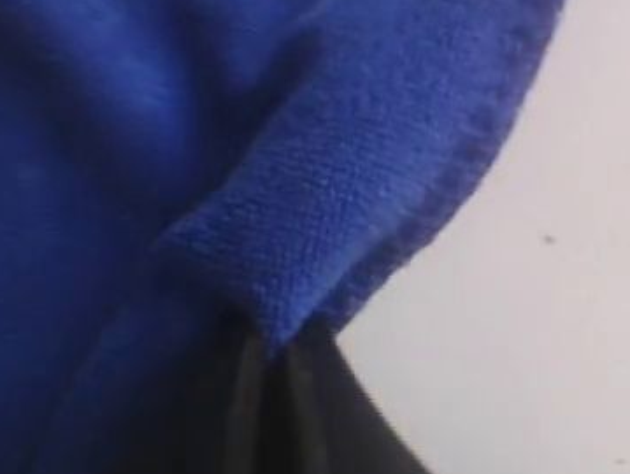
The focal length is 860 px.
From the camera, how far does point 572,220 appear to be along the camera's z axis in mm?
175

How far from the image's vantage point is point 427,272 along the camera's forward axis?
0.172 metres

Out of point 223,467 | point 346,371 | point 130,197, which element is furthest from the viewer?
point 130,197

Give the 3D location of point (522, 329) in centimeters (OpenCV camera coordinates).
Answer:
(4.1, 1.8, 17.8)

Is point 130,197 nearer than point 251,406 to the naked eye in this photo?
No

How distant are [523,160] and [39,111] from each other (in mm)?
92

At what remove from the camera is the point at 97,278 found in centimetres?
15.5

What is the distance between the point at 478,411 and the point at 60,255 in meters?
0.088

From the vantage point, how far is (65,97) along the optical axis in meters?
0.146

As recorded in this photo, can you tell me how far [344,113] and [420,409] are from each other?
72 mm

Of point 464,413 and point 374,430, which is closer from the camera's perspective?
point 374,430

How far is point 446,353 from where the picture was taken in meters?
0.176

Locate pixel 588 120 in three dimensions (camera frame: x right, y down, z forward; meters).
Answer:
(0.053, -0.023, 0.171)

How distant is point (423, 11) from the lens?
0.142 metres

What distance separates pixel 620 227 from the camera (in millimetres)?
177

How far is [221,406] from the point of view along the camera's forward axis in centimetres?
9.2

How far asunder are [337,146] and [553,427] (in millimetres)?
87

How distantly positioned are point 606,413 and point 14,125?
0.425 feet

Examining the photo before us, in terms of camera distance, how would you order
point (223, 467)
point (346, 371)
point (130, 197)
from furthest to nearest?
point (130, 197) > point (346, 371) > point (223, 467)

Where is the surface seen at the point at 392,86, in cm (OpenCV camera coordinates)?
(1.2, -2.4, 13.6)

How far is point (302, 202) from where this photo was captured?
125mm

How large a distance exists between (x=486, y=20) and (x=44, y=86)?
7.7cm

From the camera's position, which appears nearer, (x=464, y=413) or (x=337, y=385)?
(x=337, y=385)
